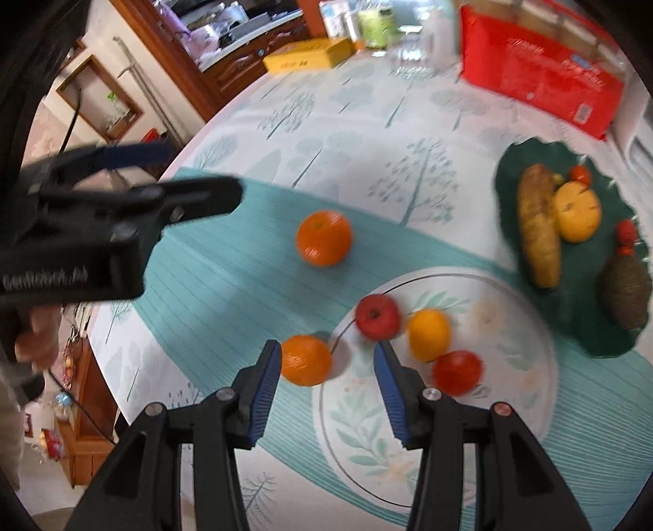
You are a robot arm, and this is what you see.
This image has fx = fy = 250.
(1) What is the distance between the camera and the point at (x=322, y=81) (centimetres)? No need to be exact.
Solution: It's roughly 34 cm from the lens.
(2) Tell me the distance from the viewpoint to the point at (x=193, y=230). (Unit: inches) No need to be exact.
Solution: Looks like 11 in.
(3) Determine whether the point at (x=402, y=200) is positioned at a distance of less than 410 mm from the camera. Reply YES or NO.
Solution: YES
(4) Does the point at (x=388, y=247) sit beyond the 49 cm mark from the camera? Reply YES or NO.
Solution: NO
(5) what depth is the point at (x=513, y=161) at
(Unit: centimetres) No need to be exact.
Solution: 18 cm.
